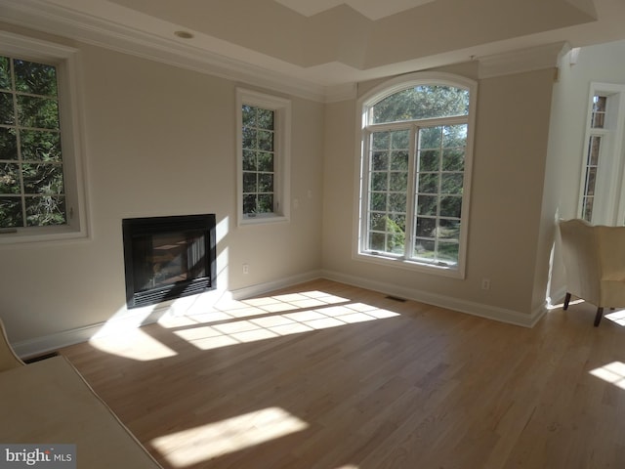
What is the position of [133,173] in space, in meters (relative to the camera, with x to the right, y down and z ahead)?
(-1.66, -0.56, 3.35)

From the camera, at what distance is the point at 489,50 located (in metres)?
3.53

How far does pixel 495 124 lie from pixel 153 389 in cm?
392

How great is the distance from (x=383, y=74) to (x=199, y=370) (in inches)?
150

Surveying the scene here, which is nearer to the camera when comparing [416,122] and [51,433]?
[51,433]

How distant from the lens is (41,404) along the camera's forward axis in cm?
159

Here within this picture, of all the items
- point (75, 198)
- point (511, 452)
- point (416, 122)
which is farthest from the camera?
point (416, 122)

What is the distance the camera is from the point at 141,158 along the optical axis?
133 inches

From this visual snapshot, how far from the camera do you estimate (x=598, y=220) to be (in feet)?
16.8

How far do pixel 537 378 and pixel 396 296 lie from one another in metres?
2.02

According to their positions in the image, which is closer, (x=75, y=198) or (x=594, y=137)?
(x=75, y=198)

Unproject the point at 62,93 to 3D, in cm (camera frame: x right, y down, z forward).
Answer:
(-208, -117, 301)

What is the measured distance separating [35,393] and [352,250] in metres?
3.95

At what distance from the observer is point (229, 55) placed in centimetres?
375

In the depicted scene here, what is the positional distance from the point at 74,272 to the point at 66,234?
12.7 inches

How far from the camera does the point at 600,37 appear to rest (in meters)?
3.19

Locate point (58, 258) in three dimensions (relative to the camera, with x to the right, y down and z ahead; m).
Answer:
(-2.09, 0.20, 2.98)

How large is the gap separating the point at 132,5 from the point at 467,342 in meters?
3.93

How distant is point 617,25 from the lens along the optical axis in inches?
115

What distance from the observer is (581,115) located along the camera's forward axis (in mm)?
4445

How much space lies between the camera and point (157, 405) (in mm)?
2311

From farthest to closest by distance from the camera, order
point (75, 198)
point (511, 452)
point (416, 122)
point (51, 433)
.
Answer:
point (416, 122), point (75, 198), point (511, 452), point (51, 433)

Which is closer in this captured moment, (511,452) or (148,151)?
(511,452)
